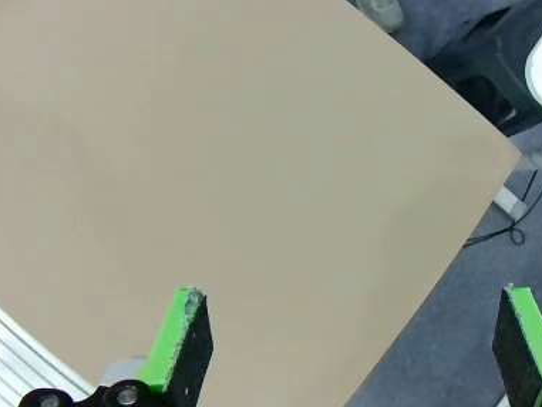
Query: Has the spot at <327, 74> got more than 47 cm of space between it and the camera?
Result: yep
Query: The spot at <161, 279> is how far from the camera in cm? Round it.
Result: Its depth is about 63 cm.
Query: Could you estimate how far the spot at <2, 403> is from the camera in cm? Round it.
Result: 76 cm from the camera.
